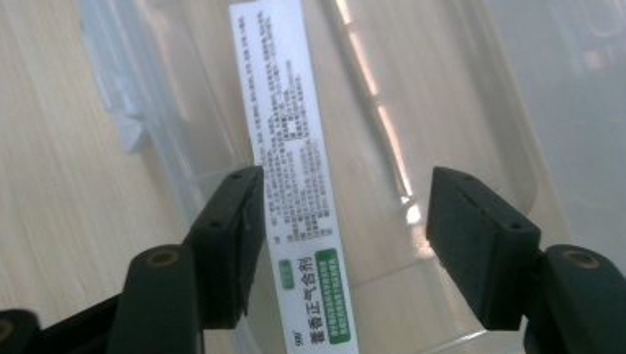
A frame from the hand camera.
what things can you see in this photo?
a clear plastic container, a narrow white pack with printed chinese text and green patches, two black gripper fingers and a light wood-look surface.
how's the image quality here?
it's a bit soft and grainy, with the small print hard to read and some bright glare on the plastic.
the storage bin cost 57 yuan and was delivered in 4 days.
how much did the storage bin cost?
57 yuan
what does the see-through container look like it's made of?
clear plastic
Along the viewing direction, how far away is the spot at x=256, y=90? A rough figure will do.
~13 centimeters
